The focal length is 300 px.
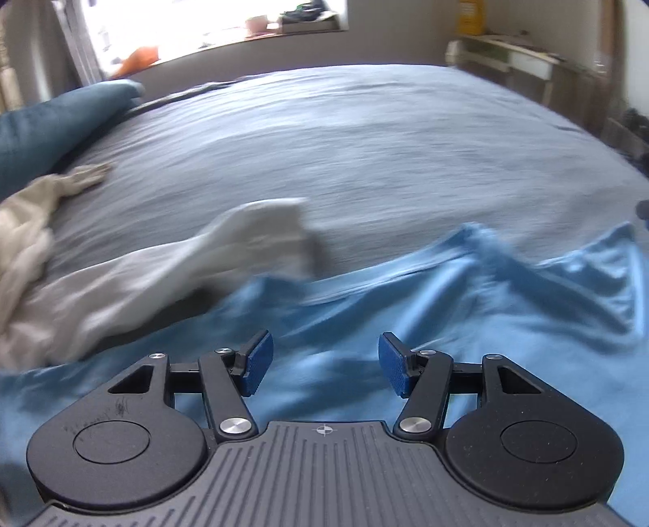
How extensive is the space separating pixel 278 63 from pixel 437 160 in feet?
4.747

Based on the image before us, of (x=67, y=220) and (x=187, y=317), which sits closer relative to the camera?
(x=187, y=317)

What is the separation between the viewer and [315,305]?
0.700ft

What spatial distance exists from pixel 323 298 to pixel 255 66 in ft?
5.295

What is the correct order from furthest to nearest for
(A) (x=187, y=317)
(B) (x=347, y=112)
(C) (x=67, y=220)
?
(B) (x=347, y=112)
(C) (x=67, y=220)
(A) (x=187, y=317)

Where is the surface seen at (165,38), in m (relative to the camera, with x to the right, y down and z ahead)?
(-1.013, -1.456, 1.305)

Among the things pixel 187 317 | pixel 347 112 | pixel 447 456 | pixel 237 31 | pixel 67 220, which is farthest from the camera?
pixel 237 31

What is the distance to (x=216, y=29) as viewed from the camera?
1.463 m

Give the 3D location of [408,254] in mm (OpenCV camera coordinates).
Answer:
(67, -13, 246)

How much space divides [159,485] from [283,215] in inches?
8.92

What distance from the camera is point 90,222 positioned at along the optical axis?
0.327 meters

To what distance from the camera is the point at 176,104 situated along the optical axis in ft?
2.438

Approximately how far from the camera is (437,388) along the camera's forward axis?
77 millimetres

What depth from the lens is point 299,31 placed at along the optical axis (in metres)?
1.332

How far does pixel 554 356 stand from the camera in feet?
0.551

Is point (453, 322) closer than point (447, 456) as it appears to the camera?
No

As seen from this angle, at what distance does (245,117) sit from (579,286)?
0.581m

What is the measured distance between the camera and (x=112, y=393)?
6.4 centimetres

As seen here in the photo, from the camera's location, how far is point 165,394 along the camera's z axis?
72 mm

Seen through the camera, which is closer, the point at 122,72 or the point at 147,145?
the point at 147,145

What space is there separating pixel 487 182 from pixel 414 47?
1641 millimetres

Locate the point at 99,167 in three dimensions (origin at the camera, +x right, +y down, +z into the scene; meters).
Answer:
(-0.416, -0.189, 0.425)

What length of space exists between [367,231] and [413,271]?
0.194 ft
